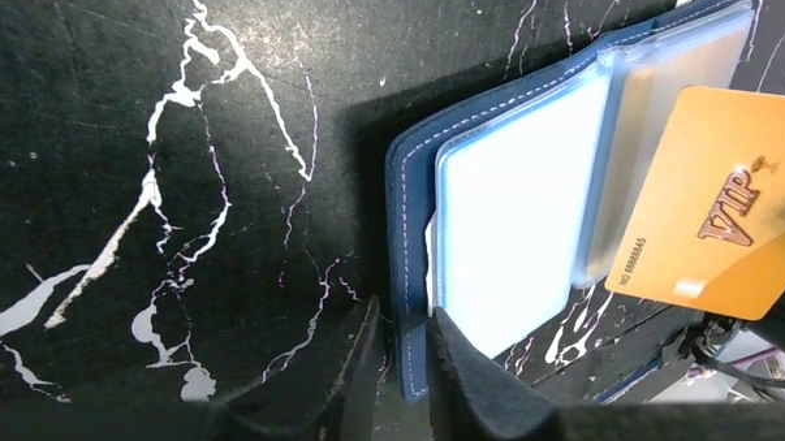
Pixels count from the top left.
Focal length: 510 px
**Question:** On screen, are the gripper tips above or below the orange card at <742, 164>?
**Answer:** below

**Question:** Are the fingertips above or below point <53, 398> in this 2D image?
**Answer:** above

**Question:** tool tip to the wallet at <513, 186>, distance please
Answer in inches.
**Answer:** 1.9 in

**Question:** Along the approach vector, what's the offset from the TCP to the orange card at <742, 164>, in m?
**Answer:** 0.030 m

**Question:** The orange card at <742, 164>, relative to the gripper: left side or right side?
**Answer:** right

